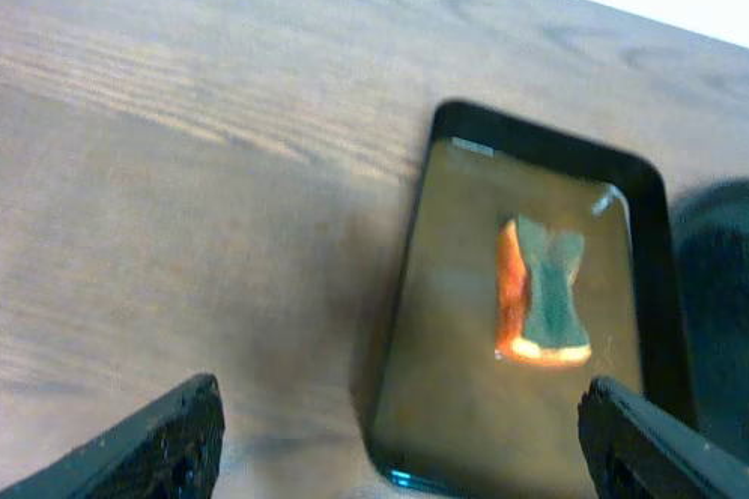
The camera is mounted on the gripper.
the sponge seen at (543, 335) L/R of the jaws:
right
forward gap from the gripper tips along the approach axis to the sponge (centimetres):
16
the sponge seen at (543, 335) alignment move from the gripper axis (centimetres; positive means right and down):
(8, 11)
